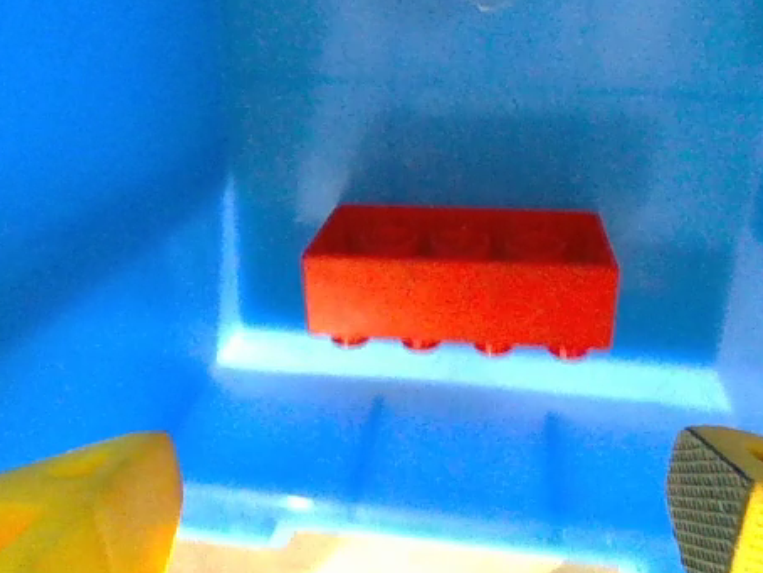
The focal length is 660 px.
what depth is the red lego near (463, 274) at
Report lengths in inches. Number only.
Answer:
5.2
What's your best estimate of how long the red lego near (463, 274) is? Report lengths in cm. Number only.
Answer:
6.4
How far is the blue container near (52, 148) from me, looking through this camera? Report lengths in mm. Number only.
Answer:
104
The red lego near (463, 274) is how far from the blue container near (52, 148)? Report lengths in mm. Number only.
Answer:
76
